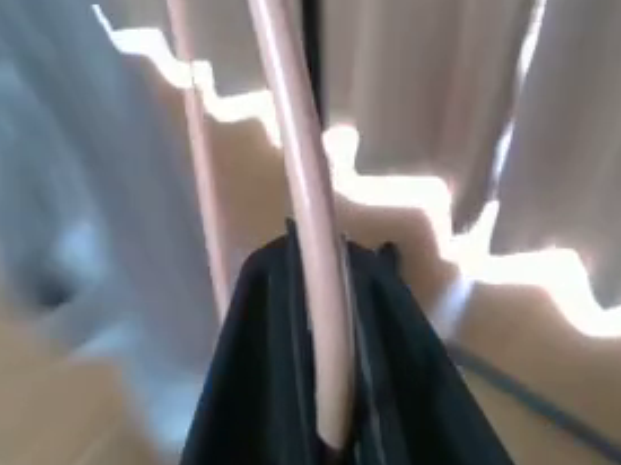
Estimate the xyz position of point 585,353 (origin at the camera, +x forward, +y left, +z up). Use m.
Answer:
(1.119, -0.413, -0.183)

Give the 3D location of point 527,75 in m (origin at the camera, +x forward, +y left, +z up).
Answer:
(0.948, -0.268, 0.193)

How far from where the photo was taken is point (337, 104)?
1.20 m

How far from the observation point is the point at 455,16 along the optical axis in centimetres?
94.2

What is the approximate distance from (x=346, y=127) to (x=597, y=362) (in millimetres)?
529

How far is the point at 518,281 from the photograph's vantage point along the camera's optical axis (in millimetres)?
1187

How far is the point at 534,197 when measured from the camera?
110.7 centimetres

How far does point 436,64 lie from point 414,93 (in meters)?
0.07

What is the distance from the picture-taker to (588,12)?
32.96 inches

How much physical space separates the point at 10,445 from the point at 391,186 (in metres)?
0.74

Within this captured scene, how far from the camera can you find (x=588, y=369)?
1105 millimetres

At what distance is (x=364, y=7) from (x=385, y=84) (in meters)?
0.13

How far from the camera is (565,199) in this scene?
1074 mm

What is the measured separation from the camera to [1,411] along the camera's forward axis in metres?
1.14

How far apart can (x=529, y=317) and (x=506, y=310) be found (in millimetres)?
35

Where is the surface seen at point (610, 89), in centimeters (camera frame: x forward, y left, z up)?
(89.7, -35.0, 16.6)

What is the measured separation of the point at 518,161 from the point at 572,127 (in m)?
0.11

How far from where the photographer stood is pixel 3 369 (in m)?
1.17
